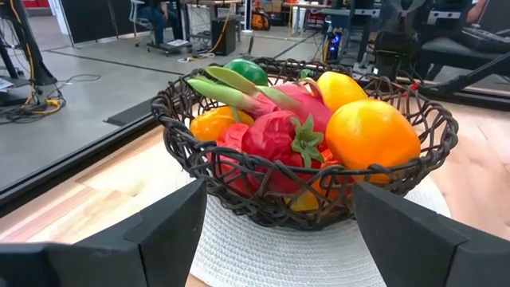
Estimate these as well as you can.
<question>What's the horizontal offset of the red pepper @ (282, 140) from the tool tip in this view?</question>
<answer>right: 0.8 cm</answer>
<question>what's the side-to-side gap from the fingers to the orange fruit @ (370, 134)</question>
<answer>right: 7.6 cm</answer>
<question>The gripper needs to line up with the basket @ (202, 158); what side-to-side move does that take?</question>
<answer>left: 5.4 cm</answer>
<question>tcp to the basket @ (202, 158) along the approach axis, how far</question>
<answer>9.6 cm</answer>
